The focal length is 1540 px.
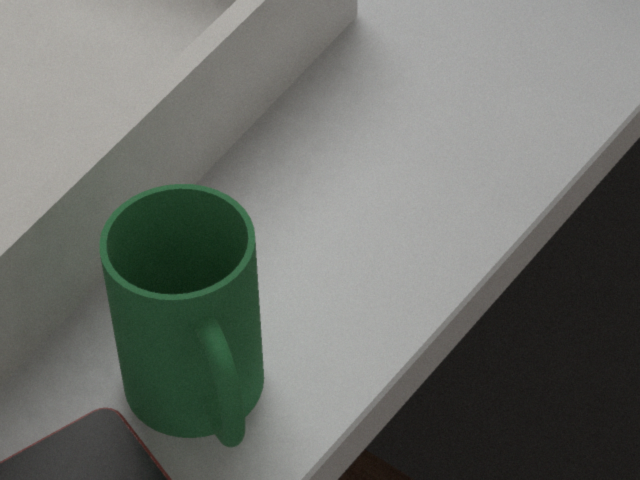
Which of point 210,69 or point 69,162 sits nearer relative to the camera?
point 69,162

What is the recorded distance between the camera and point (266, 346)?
2.437ft

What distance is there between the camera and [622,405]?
1353mm

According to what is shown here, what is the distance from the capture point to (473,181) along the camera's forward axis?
0.815m

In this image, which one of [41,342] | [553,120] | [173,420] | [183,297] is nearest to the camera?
[183,297]

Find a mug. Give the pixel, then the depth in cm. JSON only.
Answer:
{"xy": [187, 326], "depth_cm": 64.8}

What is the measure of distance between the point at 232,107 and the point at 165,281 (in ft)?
0.443

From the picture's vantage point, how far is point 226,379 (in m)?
0.633

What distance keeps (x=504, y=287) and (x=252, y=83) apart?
172 millimetres

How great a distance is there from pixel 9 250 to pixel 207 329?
0.109 meters

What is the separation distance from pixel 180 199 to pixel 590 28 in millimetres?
324

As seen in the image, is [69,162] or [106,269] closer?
[106,269]

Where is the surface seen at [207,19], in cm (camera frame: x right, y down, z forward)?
(-6.6, -12.8, 90.0)

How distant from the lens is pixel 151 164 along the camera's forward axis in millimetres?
767

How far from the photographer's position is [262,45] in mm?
817

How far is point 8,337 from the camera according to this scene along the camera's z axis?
0.717 metres

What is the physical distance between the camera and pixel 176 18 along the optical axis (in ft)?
2.956

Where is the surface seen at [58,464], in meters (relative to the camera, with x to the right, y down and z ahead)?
(-0.117, 0.100, 0.689)
